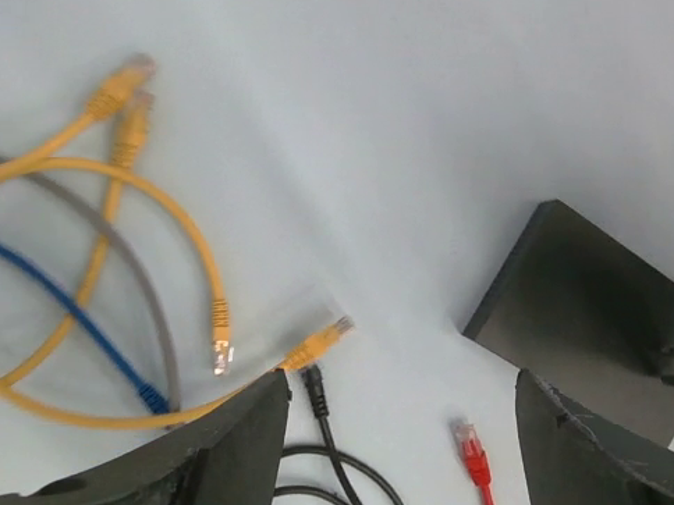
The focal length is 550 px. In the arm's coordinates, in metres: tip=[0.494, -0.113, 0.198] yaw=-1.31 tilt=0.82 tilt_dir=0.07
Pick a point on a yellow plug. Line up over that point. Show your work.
Yellow plug: at (117, 89)
Spot straight below the gripper: (341, 311)
Offset right in the image: about -0.117 m
Offset up in the image: about 0.121 m
Image right, in the arm's axes = (cos(yaw), sin(yaw)) = (cos(-1.31), sin(-1.31)) = (0.258, -0.966)
Image up, in the arm's axes = (-sin(yaw), cos(yaw)) = (0.966, 0.258)
Move = offset right * image right + offset up * image up = -0.117 * (0.258, -0.966) + 0.121 * (0.966, 0.258) = (0.087, 0.144) m
Goal = tip + move = (0.494, -0.113) + (0.087, 0.144) = (0.581, 0.031) m
Length of the move = sqrt(0.087^2 + 0.144^2) = 0.168 m
Lined up already (within 0.02 m)? 0.168 >= 0.02, so no
